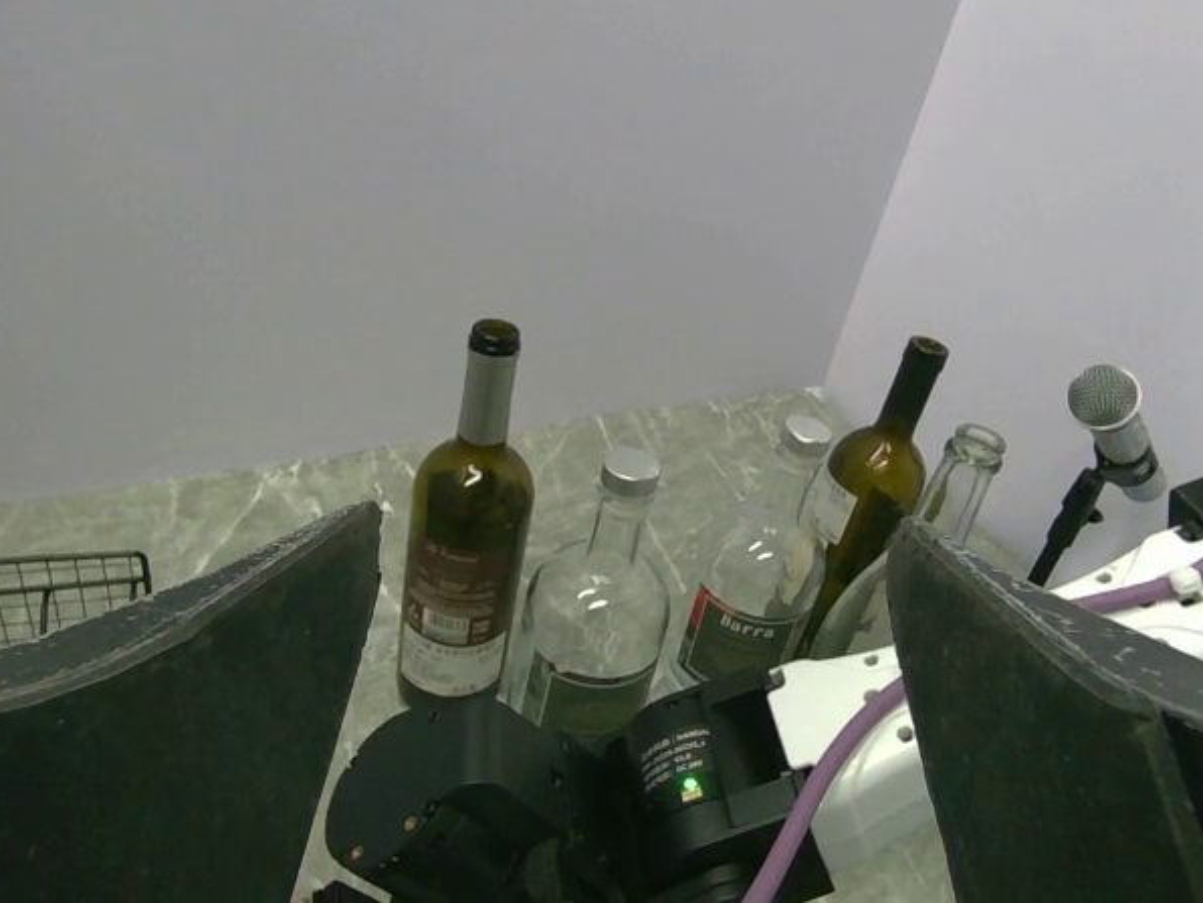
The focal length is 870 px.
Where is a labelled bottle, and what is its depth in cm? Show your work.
Pixel: (761, 570)
Edge pixels: (703, 541), (817, 567)
Span in the image = √((817 − 703)² + (567 − 541)²) = 117 px
Real span ≈ 8.2 cm
Depth = focal length × real span ÷ span in the image = 870 × 8.2 ÷ 117 = 61.0 cm
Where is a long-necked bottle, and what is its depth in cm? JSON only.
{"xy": [975, 447], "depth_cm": 48.9}
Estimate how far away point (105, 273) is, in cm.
64.4
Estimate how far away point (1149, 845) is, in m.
0.07
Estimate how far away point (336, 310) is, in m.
0.76
